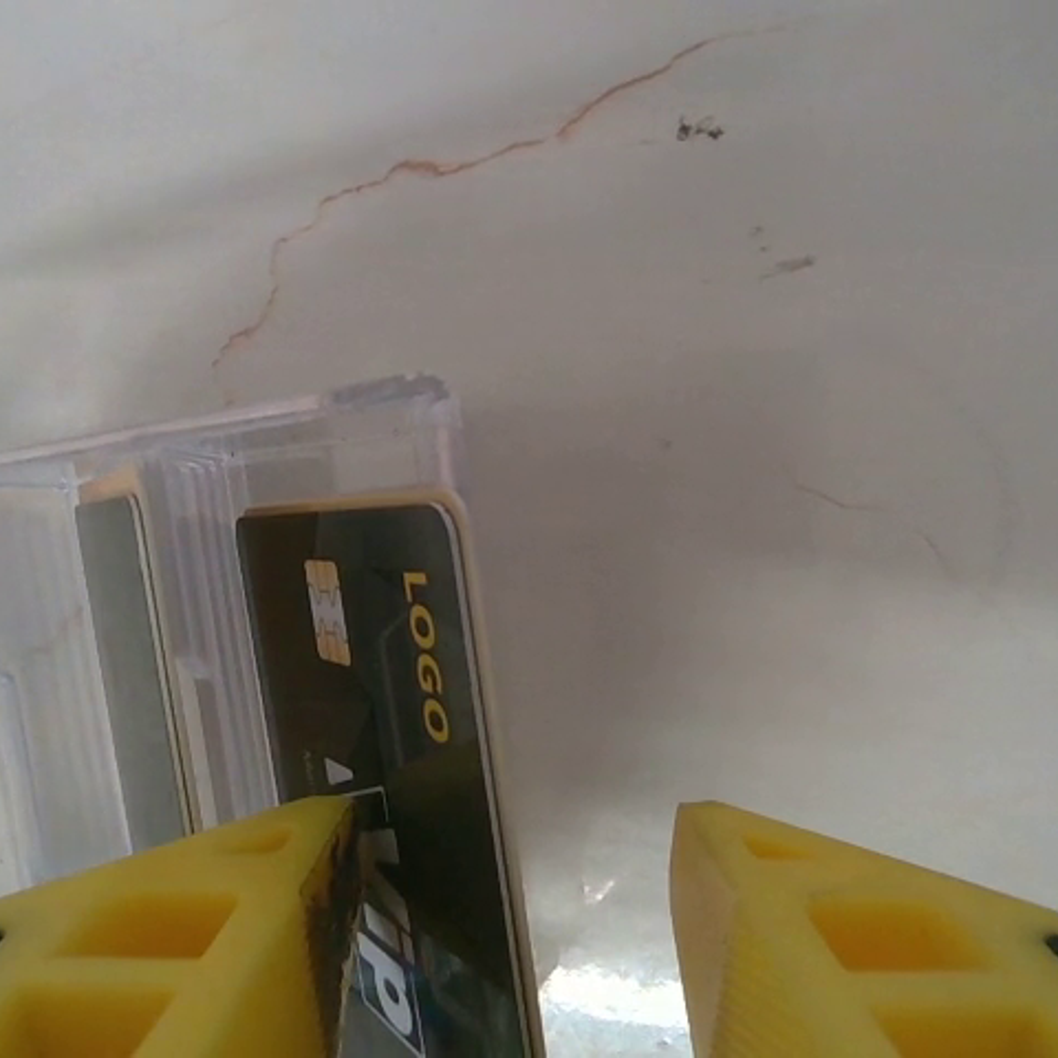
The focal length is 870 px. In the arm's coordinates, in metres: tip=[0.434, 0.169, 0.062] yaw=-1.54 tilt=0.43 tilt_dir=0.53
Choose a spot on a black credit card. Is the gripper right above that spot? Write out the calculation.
Black credit card: pixel (360, 616)
Going straight down, the gripper lands at: (517, 838)
Gap right in the picture: about -0.018 m
Gap up in the picture: about 0.024 m
Picture right, in the arm's axes = (cos(yaw), sin(yaw)) = (cos(-1.54), sin(-1.54)) = (0.031, -1.000)
Picture up, in the arm's axes = (-sin(yaw), cos(yaw)) = (1.000, 0.031)
Move = gap right * picture right + gap up * picture up = -0.018 * (0.031, -1.000) + 0.024 * (1.000, 0.031) = (0.023, 0.019) m
Target = tip + move = (0.434, 0.169) + (0.023, 0.019) = (0.457, 0.188) m
Distance to move = sqrt(0.023^2 + 0.019^2) = 0.030 m
Lined up (within 0.02 m)? 0.030 >= 0.02, so no
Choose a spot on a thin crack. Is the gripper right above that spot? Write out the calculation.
Thin crack: pixel (417, 166)
Going straight down, the gripper lands at: (517, 838)
Gap right in the picture: about -0.025 m
Gap up in the picture: about 0.086 m
Picture right, in the arm's axes = (cos(yaw), sin(yaw)) = (cos(-1.54), sin(-1.54)) = (0.031, -1.000)
Picture up, in the arm's axes = (-sin(yaw), cos(yaw)) = (1.000, 0.031)
Move = gap right * picture right + gap up * picture up = -0.025 * (0.031, -1.000) + 0.086 * (1.000, 0.031) = (0.085, 0.028) m
Target = tip + move = (0.434, 0.169) + (0.085, 0.028) = (0.519, 0.197) m
Distance to move = sqrt(0.085^2 + 0.028^2) = 0.089 m
Lined up (within 0.02 m)? 0.089 >= 0.02, so no
